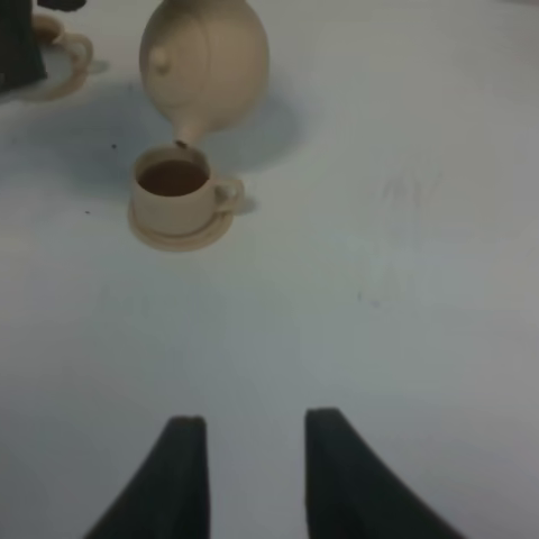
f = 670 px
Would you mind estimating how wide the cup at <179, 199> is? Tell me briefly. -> From the image, the width of the cup at <179, 199> is estimated at 7.7 cm.
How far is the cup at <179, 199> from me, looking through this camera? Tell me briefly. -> The distance between the lens and the cup at <179, 199> is 42.7 cm.
